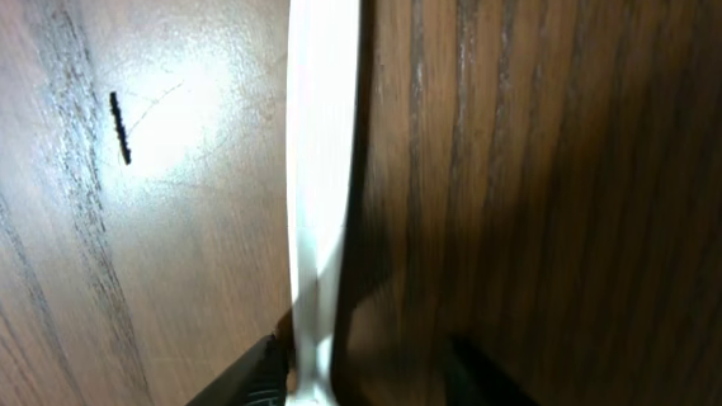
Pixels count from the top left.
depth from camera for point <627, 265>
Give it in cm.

8.3

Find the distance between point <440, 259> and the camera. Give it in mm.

85

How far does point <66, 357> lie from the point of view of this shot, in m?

0.103

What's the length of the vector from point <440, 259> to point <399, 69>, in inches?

1.5

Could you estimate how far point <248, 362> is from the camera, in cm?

7.8

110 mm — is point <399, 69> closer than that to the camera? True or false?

true

